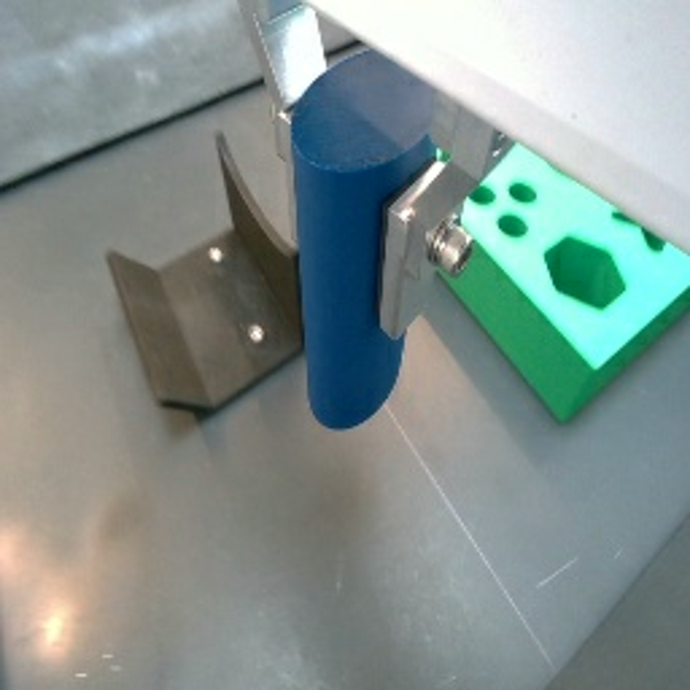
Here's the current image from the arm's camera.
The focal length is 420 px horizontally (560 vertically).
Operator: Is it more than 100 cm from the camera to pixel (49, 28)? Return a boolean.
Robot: False
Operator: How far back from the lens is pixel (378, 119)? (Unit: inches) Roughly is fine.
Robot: 5
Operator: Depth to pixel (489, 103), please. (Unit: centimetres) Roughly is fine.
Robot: 7
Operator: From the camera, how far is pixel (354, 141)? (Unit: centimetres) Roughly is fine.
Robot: 11
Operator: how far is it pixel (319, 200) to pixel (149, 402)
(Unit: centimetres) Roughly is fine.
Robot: 23
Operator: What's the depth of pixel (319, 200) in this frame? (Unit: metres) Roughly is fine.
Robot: 0.12
